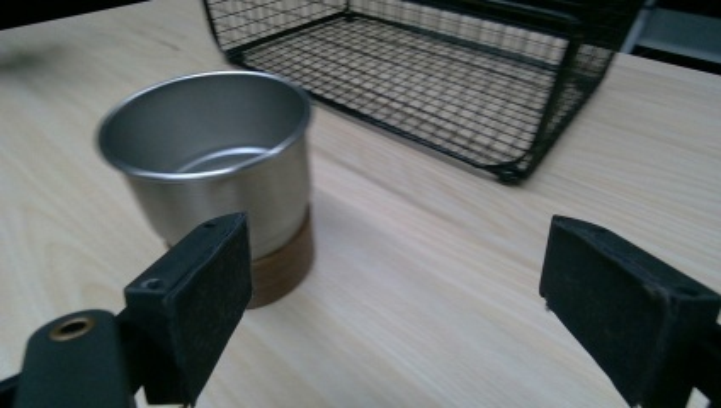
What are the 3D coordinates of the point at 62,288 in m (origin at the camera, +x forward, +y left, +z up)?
(0.180, 0.146, -0.041)

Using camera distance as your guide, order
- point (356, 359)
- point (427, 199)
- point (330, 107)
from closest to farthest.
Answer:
point (356, 359) < point (427, 199) < point (330, 107)

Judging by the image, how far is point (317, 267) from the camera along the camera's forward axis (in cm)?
19.2

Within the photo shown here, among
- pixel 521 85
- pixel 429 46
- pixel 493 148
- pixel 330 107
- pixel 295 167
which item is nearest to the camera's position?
pixel 295 167

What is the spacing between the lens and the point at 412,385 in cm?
14.9

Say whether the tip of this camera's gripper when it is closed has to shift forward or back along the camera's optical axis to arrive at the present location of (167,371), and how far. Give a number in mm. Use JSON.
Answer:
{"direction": "back", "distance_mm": 50}

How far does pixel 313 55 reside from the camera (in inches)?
15.46

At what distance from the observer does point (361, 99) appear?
32.6cm

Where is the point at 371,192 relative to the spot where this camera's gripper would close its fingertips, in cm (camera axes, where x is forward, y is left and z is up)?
(12.4, 0.1, 1.3)

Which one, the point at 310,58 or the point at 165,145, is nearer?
the point at 165,145

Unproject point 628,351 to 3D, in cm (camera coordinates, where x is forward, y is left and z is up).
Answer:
(6.7, -4.9, -2.7)

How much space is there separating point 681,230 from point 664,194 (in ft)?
0.110

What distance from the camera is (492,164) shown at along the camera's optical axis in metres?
0.259

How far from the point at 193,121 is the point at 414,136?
0.510 feet

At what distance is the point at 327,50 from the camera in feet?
1.337

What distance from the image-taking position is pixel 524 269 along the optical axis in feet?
0.636

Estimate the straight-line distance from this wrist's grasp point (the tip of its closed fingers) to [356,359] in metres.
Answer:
0.075

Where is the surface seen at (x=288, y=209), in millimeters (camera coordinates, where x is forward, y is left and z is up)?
(144, 28, -2)

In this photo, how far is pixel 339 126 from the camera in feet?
0.964

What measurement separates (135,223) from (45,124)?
6.18 inches

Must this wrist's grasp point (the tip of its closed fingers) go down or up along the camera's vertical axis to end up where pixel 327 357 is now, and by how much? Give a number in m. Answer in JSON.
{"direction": "down", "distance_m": 0.059}

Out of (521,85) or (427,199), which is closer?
(427,199)

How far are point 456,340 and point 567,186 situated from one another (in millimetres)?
145

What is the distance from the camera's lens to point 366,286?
0.605 ft

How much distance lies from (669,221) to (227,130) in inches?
10.23

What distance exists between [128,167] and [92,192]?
0.150 meters

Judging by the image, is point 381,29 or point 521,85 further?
point 381,29
